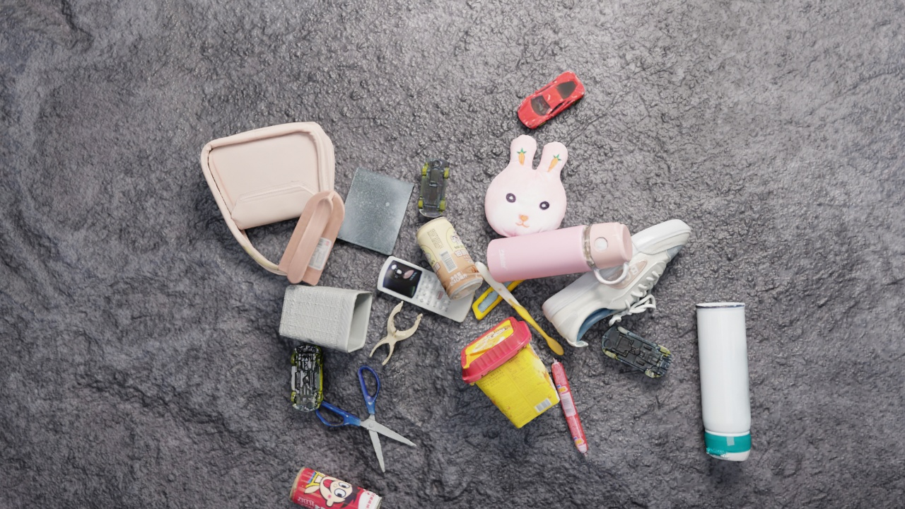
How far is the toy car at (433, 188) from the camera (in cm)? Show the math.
Edges: (436, 159), (430, 218)
Physical span parallel to the image plane ≈ 9.2 cm
Span in the image = √((436 − 430)² + (218 − 159)²) = 59 px
Focal length ≈ 650 px
Distance from the camera = focal length × physical span ÷ span in the image = 650 × 9.2 ÷ 59 = 101.4 cm
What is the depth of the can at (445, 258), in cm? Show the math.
Edges: (427, 222), (470, 294)
Physical span parallel to the image plane ≈ 12.7 cm
Span in the image = √((470 − 427)² + (294 − 222)²) = 84 px
Distance from the camera = focal length × physical span ÷ span in the image = 650 × 12.7 ÷ 84 = 98.3 cm
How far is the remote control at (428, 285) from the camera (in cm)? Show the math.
Edges: (379, 271), (470, 308)
Physical span parallel to the image plane ≈ 15.2 cm
Span in the image = √((470 − 379)² + (308 − 271)²) = 98 px
Distance from the camera = focal length × physical span ÷ span in the image = 650 × 15.2 ÷ 98 = 100.8 cm
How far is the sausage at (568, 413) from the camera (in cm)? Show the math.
Edges: (554, 361), (584, 454)
Physical span parallel to the image plane ≈ 14.7 cm
Span in the image = √((584 − 554)² + (454 − 361)²) = 98 px
Distance from the camera = focal length × physical span ÷ span in the image = 650 × 14.7 ÷ 98 = 97.5 cm
